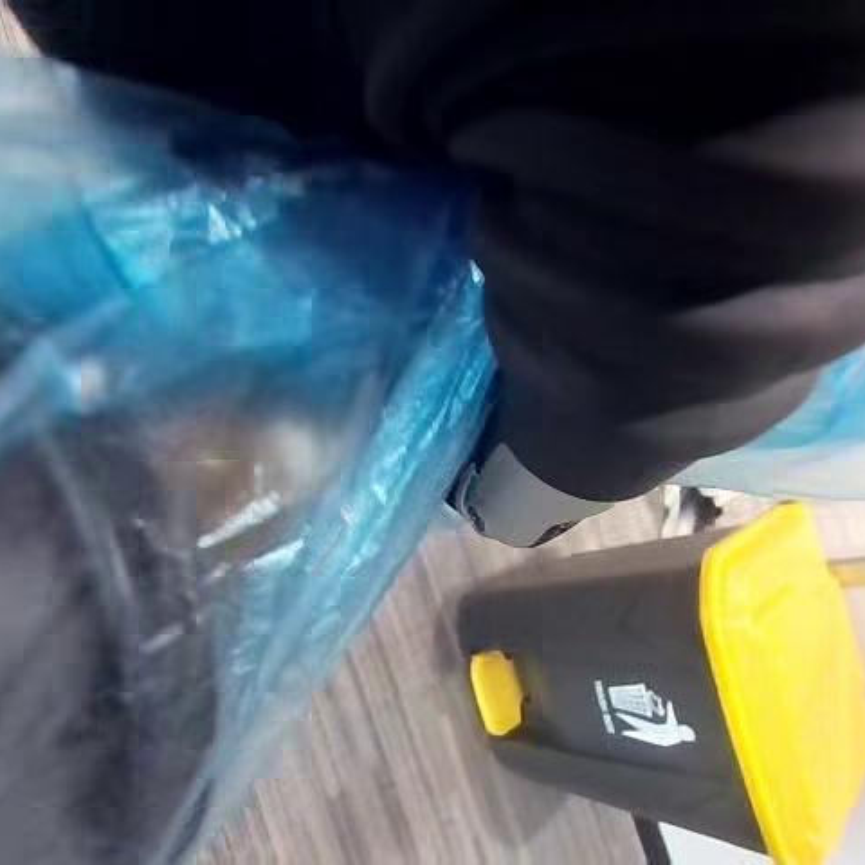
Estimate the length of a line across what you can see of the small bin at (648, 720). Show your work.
Real span ~ 53.1 cm
Edges: (497, 758), (863, 668)
Apparent span = sqrt((863 - 497)**2 + (758 - 668)**2) = 377 px
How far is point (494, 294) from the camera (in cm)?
7.3
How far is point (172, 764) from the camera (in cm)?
10.6
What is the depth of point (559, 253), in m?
0.06
